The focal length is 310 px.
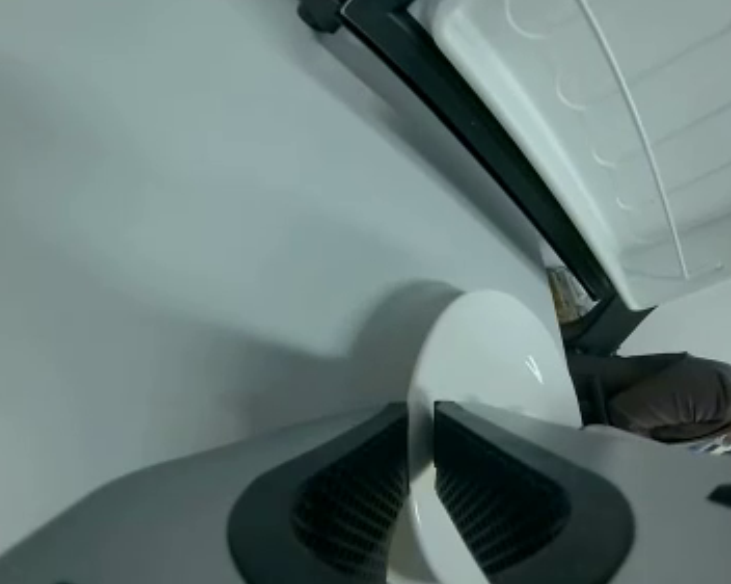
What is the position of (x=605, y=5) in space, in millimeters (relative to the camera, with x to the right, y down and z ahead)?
(132, -164, 103)

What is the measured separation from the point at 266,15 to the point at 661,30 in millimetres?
254

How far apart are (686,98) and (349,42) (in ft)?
0.844

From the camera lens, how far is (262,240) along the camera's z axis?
130 millimetres

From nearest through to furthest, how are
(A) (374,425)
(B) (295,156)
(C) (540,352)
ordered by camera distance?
(A) (374,425) < (B) (295,156) < (C) (540,352)

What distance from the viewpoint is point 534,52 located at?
142 millimetres

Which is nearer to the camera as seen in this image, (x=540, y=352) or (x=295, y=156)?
(x=295, y=156)

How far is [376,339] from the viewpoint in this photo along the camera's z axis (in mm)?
150

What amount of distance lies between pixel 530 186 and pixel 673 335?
2690mm

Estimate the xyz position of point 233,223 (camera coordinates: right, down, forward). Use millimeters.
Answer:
(-54, -27, 124)

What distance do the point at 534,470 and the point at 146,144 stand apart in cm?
16.8

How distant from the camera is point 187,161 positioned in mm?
118

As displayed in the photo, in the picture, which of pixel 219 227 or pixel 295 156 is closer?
pixel 219 227

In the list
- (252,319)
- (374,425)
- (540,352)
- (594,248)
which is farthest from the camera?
(594,248)

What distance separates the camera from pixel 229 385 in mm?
109

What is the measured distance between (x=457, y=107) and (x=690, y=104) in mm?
176

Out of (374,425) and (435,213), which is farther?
(435,213)

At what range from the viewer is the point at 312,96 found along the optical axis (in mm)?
166

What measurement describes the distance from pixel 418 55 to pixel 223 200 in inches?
5.55

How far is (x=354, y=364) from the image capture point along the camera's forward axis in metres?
0.140

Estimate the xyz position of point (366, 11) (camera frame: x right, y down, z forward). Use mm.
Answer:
(-5, -162, 142)

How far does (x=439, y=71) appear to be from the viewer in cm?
16.1

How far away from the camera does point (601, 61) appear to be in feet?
0.430
